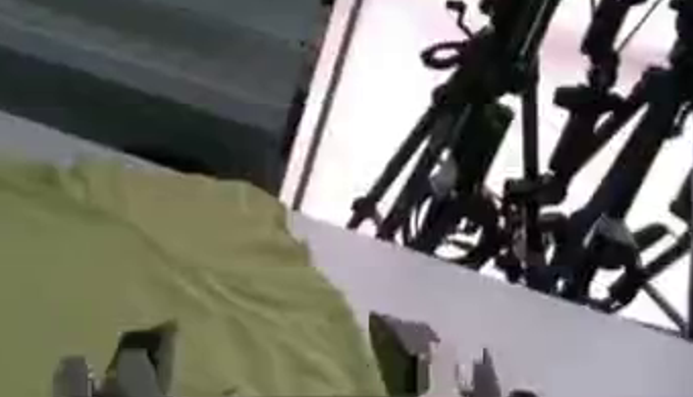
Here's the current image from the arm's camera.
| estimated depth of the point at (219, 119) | 1262 millimeters |
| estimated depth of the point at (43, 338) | 294 millimeters |
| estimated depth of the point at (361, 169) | 1356 millimeters |
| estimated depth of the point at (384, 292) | 431 millimeters |
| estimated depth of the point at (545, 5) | 843 millimeters |
